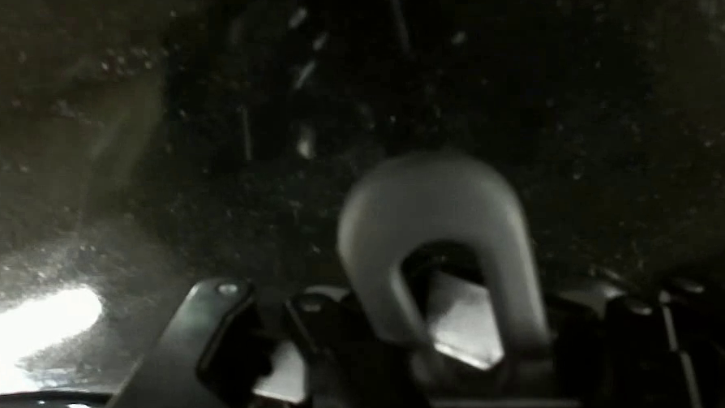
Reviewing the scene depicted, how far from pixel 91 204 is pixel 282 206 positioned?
5.9cm

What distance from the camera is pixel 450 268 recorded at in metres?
0.147

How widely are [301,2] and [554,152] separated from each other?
0.085 meters

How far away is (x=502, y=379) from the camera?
109 mm

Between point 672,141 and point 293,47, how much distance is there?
113 millimetres

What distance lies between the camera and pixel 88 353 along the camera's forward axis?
20.9 cm

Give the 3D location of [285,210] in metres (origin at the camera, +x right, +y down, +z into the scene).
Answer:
(-0.024, 0.002, 0.184)

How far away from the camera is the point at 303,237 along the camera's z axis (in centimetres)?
18.9

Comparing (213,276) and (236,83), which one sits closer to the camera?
(236,83)

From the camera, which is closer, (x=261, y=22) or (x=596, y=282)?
(x=261, y=22)

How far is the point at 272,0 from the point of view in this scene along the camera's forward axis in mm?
152

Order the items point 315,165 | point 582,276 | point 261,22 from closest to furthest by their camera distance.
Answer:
point 261,22, point 315,165, point 582,276

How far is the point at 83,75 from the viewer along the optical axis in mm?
157

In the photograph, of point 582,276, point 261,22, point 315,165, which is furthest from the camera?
point 582,276

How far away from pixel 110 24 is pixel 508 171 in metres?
0.119

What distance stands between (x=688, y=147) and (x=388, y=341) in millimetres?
121

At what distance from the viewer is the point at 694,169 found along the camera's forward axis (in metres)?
0.187

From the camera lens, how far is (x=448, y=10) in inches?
6.16

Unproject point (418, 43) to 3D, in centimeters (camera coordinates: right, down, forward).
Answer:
(1.5, -4.2, 16.0)

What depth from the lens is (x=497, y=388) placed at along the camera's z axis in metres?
0.111

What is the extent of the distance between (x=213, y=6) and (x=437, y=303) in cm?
9.3

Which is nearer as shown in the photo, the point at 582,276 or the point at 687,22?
the point at 687,22

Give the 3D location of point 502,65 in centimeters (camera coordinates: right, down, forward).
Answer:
(3.7, -3.7, 16.5)
